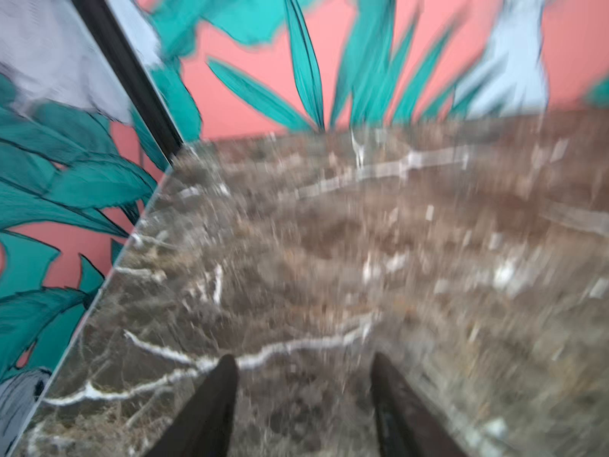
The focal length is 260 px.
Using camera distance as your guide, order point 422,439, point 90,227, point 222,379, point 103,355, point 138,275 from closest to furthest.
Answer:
point 422,439 → point 222,379 → point 103,355 → point 138,275 → point 90,227

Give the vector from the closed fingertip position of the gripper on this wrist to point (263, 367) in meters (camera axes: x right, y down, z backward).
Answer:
(-0.031, 0.056, -0.113)

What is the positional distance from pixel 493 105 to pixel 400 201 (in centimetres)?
26.2

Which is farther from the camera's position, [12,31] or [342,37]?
[342,37]

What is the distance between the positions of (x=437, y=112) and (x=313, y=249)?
31.6 centimetres

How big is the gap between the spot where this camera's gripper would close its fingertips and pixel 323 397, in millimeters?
118

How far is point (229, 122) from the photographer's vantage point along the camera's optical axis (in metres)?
0.438

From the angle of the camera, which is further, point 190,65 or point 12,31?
point 190,65

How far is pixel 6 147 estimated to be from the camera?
0.237 meters

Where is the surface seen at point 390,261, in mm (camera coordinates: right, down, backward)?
(82, 29, -248)

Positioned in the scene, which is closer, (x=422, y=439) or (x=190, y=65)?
(x=422, y=439)

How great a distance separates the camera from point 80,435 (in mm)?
198

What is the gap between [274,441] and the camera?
0.180 m

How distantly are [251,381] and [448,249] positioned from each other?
206 millimetres

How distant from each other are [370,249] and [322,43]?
278mm

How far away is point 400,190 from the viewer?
0.299 m

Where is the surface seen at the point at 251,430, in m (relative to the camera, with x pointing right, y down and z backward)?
(-0.038, 0.134, -0.185)

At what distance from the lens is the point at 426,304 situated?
0.721ft

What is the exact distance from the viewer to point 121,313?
0.255 metres

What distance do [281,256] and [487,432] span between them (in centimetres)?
19.7

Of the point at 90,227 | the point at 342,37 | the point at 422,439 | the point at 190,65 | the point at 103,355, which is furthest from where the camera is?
the point at 190,65

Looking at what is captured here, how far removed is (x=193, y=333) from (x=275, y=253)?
4.04 inches

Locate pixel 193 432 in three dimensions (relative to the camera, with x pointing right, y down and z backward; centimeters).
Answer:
(-2.7, 4.6, -6.2)

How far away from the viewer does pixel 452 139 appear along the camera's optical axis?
1.112ft

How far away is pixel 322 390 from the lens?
0.194 metres

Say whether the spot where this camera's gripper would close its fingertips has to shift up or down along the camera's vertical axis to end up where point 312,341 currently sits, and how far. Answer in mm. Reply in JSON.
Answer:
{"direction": "down", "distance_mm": 39}

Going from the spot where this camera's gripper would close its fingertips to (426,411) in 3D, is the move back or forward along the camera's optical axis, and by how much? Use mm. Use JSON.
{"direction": "back", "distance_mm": 27}
